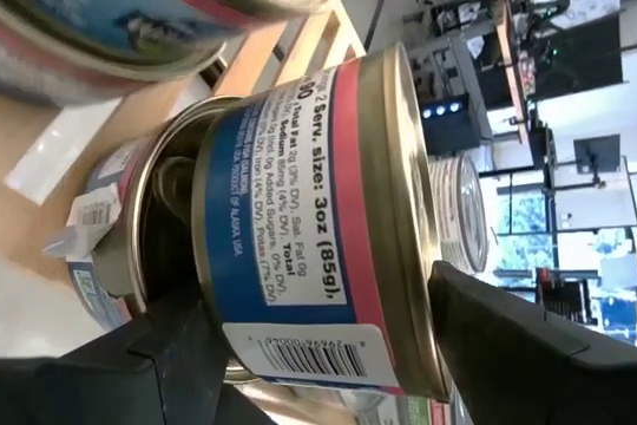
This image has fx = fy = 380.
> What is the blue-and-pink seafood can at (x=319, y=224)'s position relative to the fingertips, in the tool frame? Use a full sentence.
In the end effector's own frame, reaching the blue-and-pink seafood can at (x=319, y=224) takes a move of 5 millimeters to the left, 29 millimeters up and 28 millimeters back.
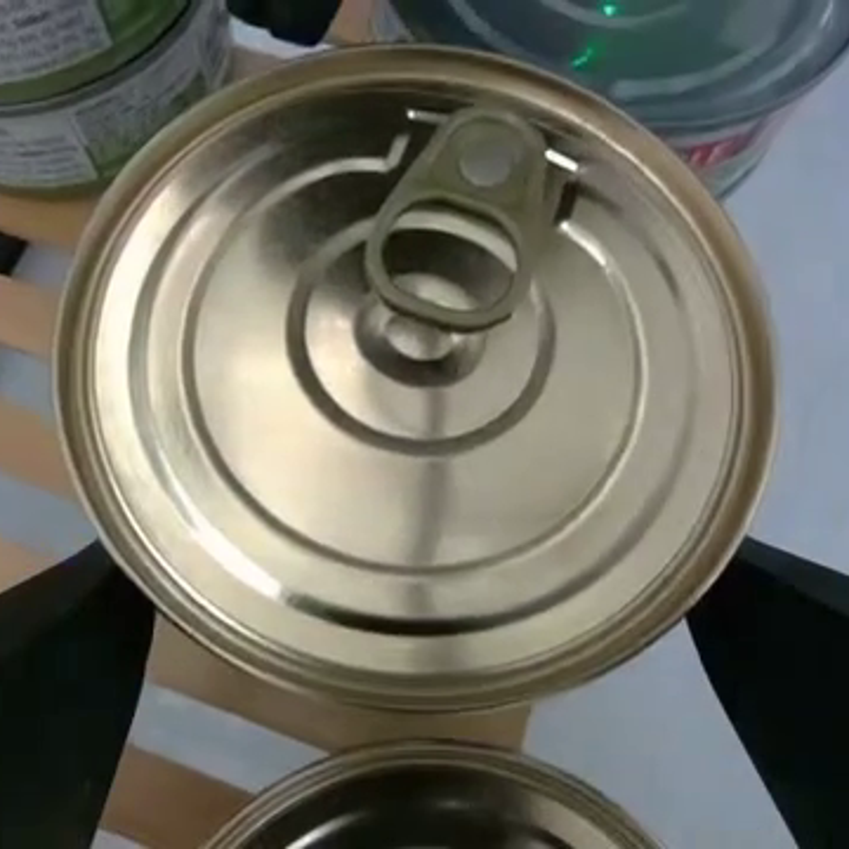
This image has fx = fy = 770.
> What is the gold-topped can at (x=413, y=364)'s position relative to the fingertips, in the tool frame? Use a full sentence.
In the end effector's own frame, reaching the gold-topped can at (x=413, y=364) takes a move of 2 millimeters to the left, 30 millimeters up and 3 millimeters back.
